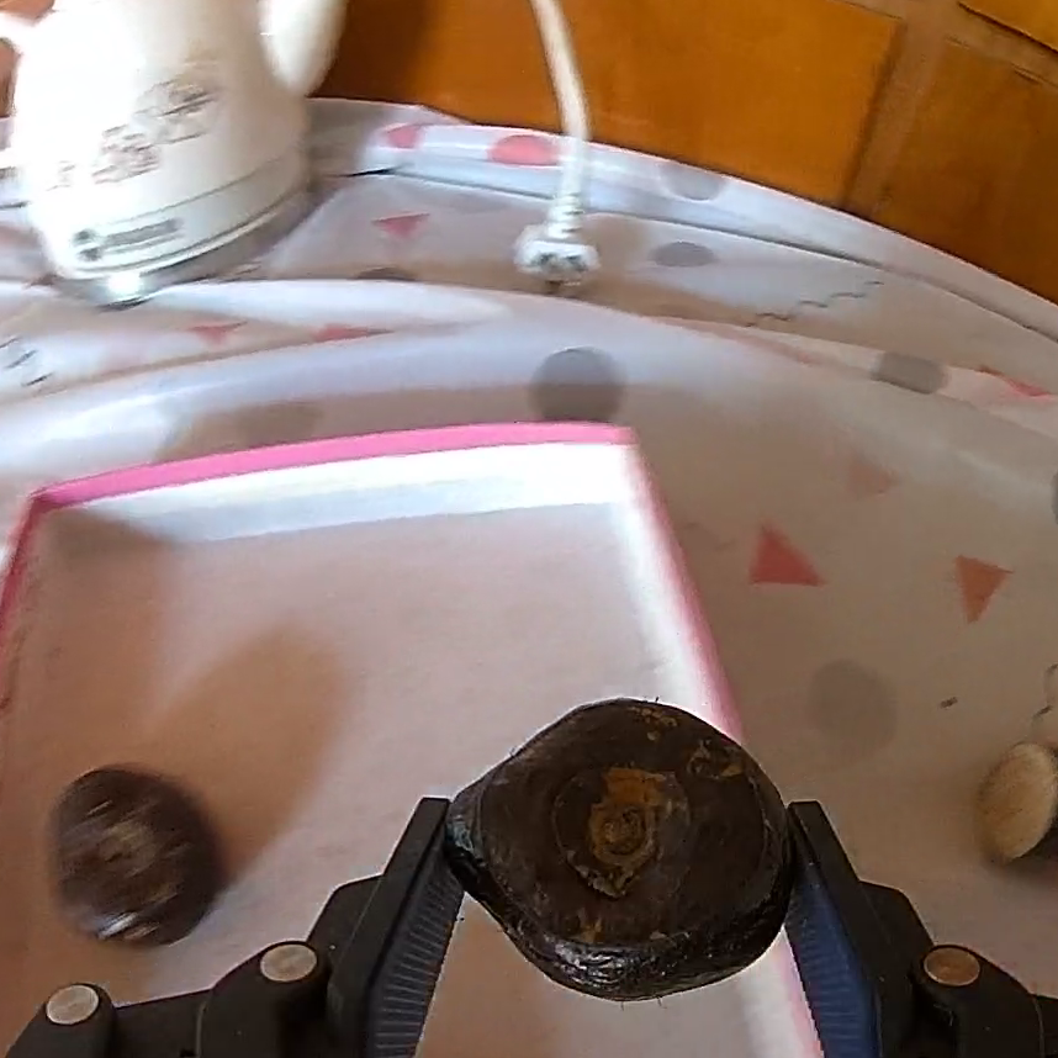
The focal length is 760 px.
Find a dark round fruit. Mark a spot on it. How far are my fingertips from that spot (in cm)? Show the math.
Where the fingertips would meet: at (615, 815), depth ≈ 13.1 cm
Dark round fruit: at (625, 846), depth ≈ 9.9 cm
Forward = object depth - fingertip depth = 9.9 - 13.1 = -3.2 cm
Right of the fingertips ≈ 0.1 cm
Down from the fingertips ≈ -0.4 cm
Straight-line distance = √(forward² + right² + down²) = √((-3.2)² + 0.1² + (-0.4)²) = 3.2 cm
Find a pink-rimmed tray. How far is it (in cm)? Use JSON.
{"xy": [317, 634], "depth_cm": 19.8}
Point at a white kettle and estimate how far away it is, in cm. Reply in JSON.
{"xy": [167, 78], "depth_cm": 21.0}
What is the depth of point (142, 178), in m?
0.236
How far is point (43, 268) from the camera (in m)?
0.289
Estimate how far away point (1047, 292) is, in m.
0.358
